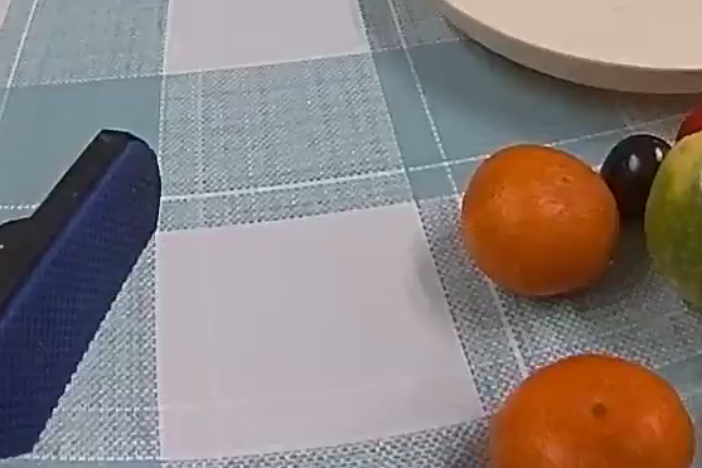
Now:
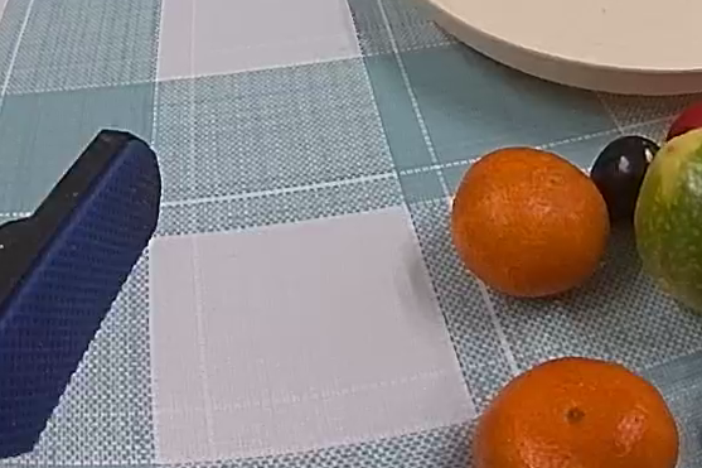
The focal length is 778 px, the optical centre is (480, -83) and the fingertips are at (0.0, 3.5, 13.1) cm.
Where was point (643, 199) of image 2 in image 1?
[654, 198]
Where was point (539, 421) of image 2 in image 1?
[564, 415]
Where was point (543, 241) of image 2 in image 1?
[553, 240]
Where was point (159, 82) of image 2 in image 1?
[166, 76]
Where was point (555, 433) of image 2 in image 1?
[580, 427]
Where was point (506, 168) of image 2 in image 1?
[516, 165]
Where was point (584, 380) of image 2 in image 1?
[607, 376]
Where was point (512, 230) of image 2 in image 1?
[522, 228]
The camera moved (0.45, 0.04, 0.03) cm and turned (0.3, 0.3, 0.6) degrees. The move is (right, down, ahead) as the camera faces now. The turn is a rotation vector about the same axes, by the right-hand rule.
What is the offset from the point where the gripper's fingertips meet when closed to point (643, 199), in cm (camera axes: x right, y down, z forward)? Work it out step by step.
Same point in image 1: (654, 198)
Lens distortion: too large to triangulate
Depth ≈ 17.8 cm
Right of the camera ≈ 4.0 cm
Down from the camera ≈ 6.9 cm
From the fingertips = (right, down, depth) - fingertips = (4.0, 6.9, 17.8) - (0.0, 3.5, 13.1) = (4.0, 3.4, 4.7) cm
Between the fingers? no
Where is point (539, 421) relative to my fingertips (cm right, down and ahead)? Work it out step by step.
Same point in image 1: (564, 415)
Lens distortion: too large to triangulate
Depth ≈ 12.7 cm
Right of the camera ≈ 1.1 cm
Down from the camera ≈ 9.7 cm
From the fingertips = (right, down, depth) - fingertips = (1.1, 9.7, 12.7) - (0.0, 3.5, 13.1) = (1.1, 6.2, -0.4) cm
Between the fingers? no
